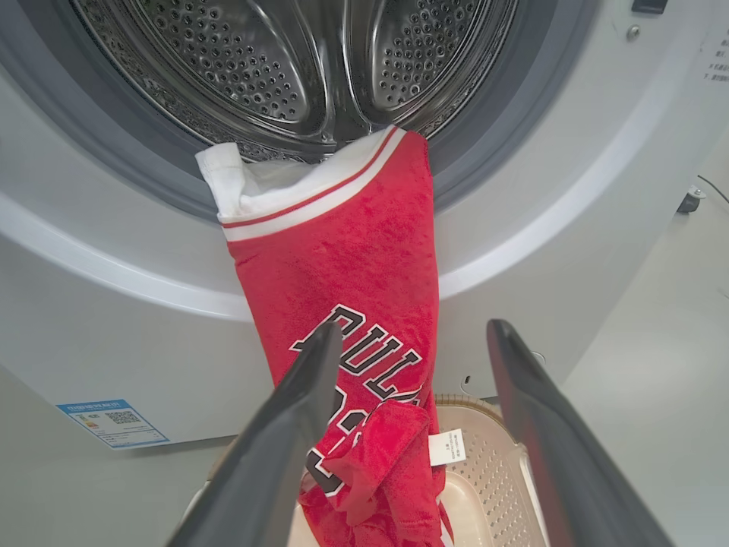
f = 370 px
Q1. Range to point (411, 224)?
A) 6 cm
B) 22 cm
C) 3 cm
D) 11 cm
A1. B) 22 cm

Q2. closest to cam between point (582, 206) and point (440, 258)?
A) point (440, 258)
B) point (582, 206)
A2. B) point (582, 206)

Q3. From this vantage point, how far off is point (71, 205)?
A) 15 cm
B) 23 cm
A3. B) 23 cm

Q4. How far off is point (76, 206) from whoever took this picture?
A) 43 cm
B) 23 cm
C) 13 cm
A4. B) 23 cm

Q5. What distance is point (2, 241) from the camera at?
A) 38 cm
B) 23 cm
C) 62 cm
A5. B) 23 cm

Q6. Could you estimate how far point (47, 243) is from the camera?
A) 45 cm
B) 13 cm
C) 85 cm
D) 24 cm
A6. D) 24 cm

